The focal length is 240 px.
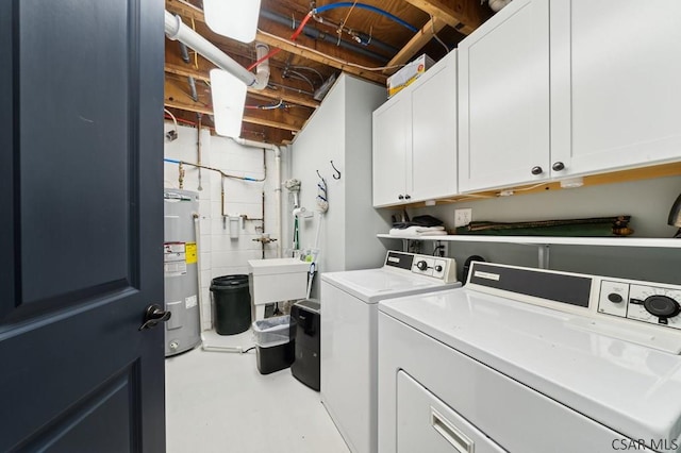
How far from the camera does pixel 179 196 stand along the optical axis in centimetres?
250

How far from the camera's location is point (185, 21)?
5.73 feet

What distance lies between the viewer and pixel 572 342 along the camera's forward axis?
0.70 metres

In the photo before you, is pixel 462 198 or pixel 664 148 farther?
pixel 462 198

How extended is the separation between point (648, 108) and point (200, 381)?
117 inches

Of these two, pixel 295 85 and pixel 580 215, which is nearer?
pixel 580 215

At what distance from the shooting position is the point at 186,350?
8.13 ft

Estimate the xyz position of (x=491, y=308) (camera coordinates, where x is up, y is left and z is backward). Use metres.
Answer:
(-0.35, -0.64, -1.01)

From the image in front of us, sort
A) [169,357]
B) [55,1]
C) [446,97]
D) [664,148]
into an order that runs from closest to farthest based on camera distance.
[55,1] < [664,148] < [446,97] < [169,357]

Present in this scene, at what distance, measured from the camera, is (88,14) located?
615 millimetres

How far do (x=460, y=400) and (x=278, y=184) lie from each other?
3269 millimetres

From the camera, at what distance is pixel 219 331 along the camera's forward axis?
2832 millimetres

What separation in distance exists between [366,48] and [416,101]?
82 centimetres

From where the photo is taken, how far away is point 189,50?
2.01m

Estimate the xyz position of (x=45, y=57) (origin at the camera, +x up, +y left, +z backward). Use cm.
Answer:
(37, 64, -52)

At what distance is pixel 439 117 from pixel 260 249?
2870 millimetres

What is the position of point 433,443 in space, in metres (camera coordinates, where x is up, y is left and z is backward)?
(-0.72, -0.31, -0.79)

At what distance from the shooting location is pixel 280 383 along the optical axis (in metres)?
1.96

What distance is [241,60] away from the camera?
2.15 meters

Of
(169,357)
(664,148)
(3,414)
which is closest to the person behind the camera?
(3,414)

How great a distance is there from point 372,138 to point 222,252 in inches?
97.5

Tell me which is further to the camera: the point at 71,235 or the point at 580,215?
the point at 580,215

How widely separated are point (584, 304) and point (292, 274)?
6.64ft
